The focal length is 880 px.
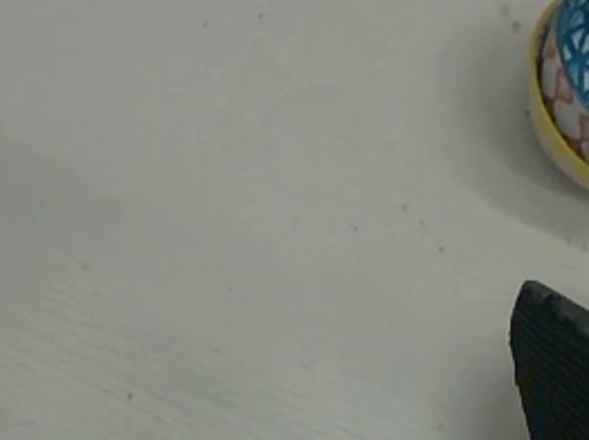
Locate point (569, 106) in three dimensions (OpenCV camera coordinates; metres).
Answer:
(0.121, -0.050, 0.386)

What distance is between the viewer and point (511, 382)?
41.0 cm

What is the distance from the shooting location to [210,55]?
438 mm

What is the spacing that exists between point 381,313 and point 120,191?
133 mm

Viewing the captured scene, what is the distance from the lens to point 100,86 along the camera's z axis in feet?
1.378

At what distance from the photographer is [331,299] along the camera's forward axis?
1.333 ft

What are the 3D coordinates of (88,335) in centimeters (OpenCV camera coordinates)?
(-8.9, 5.0, 37.9)

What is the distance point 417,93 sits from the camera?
0.454m

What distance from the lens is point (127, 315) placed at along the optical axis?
0.385 meters

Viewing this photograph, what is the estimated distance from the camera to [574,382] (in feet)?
0.379

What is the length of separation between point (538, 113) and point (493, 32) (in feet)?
0.282

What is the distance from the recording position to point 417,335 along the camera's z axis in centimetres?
40.9

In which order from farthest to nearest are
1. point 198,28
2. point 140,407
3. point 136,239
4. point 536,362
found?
point 198,28 → point 136,239 → point 140,407 → point 536,362

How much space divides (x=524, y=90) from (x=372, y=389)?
18.4 centimetres

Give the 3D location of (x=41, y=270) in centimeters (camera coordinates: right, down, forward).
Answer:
(-11.1, 2.2, 38.5)

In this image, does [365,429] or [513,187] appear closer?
[365,429]

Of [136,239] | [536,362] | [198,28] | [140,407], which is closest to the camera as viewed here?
[536,362]

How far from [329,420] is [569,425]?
10.93 inches

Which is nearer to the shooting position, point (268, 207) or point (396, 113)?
point (268, 207)

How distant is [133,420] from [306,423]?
7.5 cm

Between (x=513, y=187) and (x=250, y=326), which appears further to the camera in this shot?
(x=513, y=187)

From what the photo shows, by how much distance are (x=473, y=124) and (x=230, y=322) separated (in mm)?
166

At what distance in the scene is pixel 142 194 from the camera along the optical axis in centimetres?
40.6
